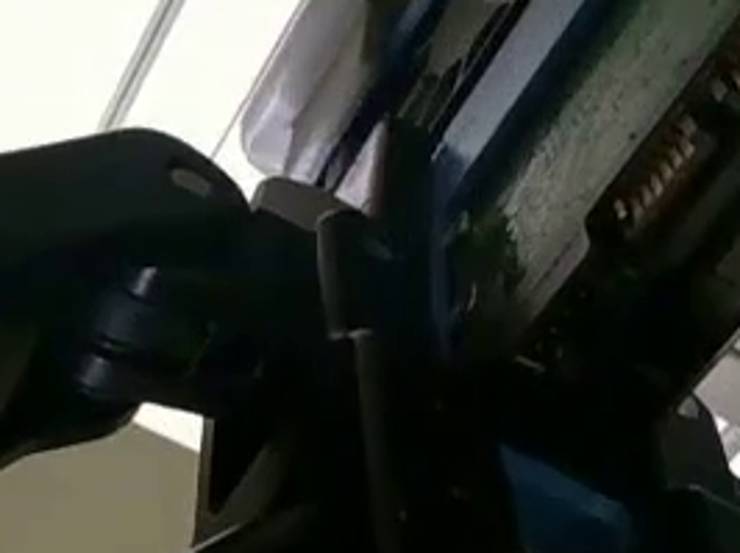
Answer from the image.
Input: Estimate the real-world distance between the spot at pixel (218,193) and the spot at pixel (549,329). Measure in centimeters.
Output: 3.7
Input: The spot at pixel (549,329) — depth? Measure in centimeters.
Output: 11.5
Input: From this vantage point, how far off is the spot at pixel (48,73)? Measure in centimeters.
Output: 25.0
Input: How much is the distance from the spot at pixel (421,315) to the spot at pixel (527,259)? Measure in centimeters.
Output: 1.4
